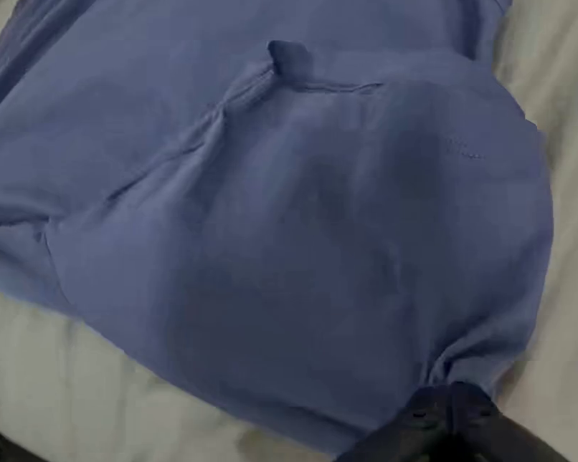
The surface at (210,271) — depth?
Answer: About 16.8 cm.
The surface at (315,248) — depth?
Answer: About 15.5 cm.
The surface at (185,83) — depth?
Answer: About 21.0 cm.
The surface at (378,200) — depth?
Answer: About 15.1 cm.
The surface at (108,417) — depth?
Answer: About 17.7 cm.
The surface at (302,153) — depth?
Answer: About 16.9 cm.
